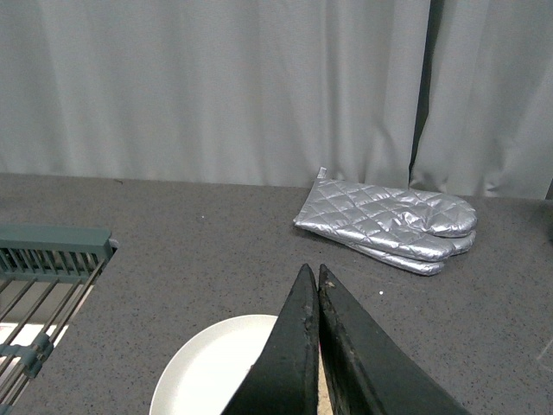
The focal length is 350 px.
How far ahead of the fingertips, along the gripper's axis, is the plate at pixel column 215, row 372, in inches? The remaining forward travel before the fingers are even with the plate at pixel column 215, row 372 is 5.6 inches.
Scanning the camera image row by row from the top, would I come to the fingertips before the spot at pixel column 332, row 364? Yes.
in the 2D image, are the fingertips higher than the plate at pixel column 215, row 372 Yes.
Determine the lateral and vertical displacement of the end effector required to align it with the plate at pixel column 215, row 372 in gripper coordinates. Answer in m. The sideways and vertical offset from the gripper's axis to the plate at pixel column 215, row 372 is 0.072 meters to the left and 0.248 meters down.
